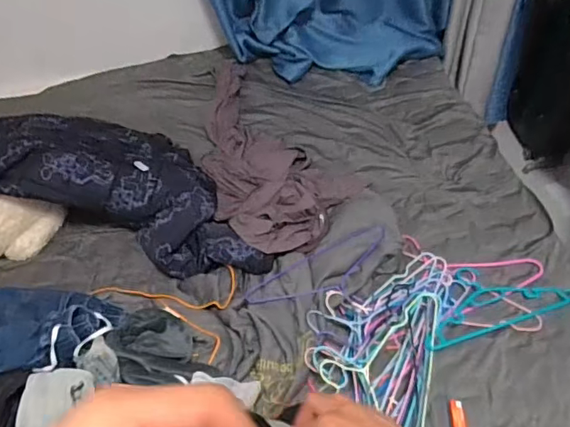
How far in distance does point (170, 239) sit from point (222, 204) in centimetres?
17.9

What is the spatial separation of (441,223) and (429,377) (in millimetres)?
425

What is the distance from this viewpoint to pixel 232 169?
132.8 cm

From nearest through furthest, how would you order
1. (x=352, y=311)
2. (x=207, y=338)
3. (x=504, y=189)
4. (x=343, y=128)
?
(x=207, y=338) → (x=352, y=311) → (x=504, y=189) → (x=343, y=128)

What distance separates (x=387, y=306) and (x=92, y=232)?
2.604ft

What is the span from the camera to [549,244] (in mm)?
1194

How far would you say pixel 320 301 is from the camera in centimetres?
109.5

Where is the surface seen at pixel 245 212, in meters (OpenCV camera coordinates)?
(-0.100, -0.002, 1.238)

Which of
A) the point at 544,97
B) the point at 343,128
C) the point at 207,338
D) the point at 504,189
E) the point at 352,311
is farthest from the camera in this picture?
the point at 544,97

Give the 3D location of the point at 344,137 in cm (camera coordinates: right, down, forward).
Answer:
(17.8, -22.8, 148.0)

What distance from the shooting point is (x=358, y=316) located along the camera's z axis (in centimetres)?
108.5

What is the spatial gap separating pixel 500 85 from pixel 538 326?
1085 mm

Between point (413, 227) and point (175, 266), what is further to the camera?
point (413, 227)

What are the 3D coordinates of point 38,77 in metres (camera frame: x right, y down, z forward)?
(-1.014, -0.559, 1.986)

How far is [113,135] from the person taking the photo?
1.418 meters

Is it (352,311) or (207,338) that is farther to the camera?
(352,311)

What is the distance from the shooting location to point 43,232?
1295mm

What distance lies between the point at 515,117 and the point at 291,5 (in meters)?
1.105

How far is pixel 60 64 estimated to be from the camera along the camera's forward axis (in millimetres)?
2022

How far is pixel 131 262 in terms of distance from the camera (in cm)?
127.6

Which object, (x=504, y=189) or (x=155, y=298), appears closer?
(x=155, y=298)

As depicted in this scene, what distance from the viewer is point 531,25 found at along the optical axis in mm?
1852

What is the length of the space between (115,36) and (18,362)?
161.4cm
